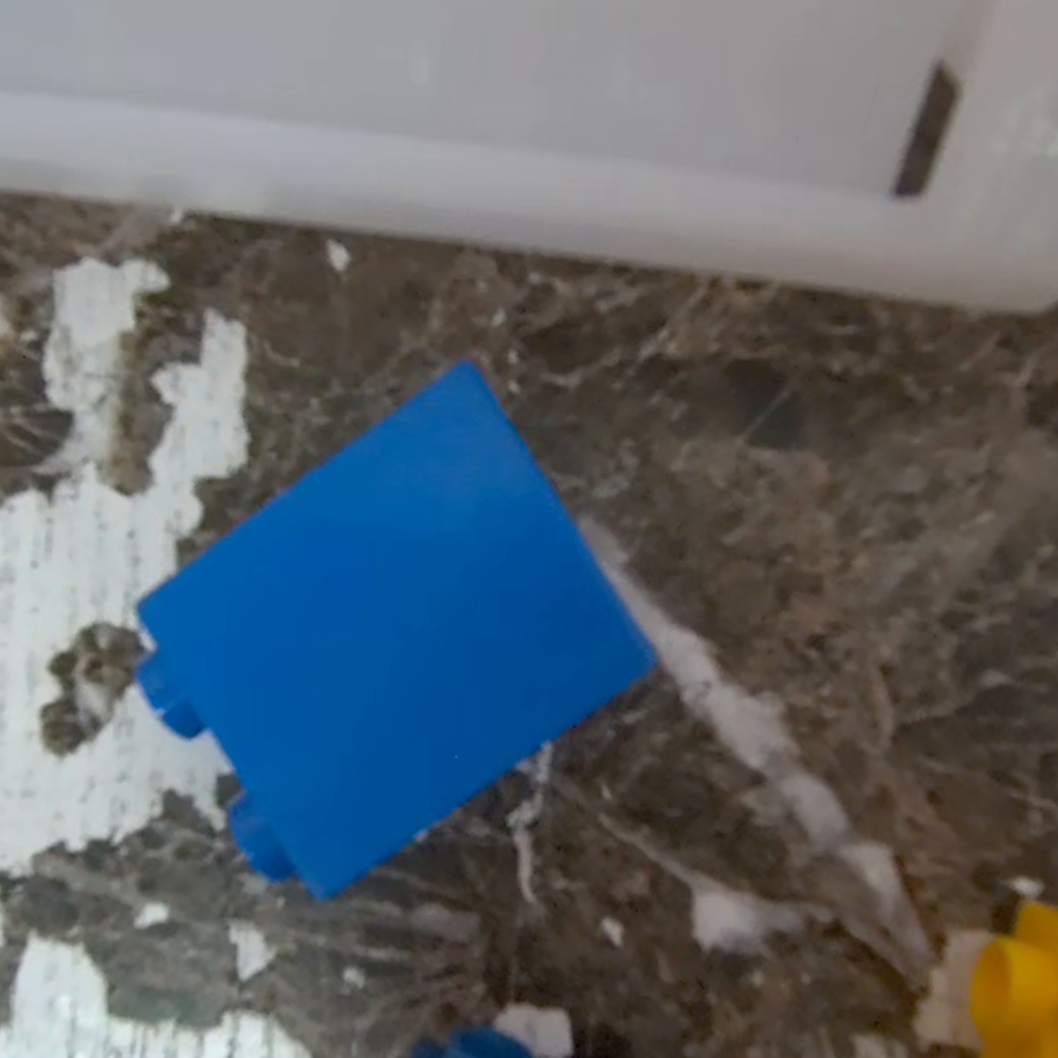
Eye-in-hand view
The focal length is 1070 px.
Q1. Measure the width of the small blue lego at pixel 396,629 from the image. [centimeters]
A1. I'd put it at 3.8 cm.

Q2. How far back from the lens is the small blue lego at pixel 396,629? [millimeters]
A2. Roughly 98 mm.

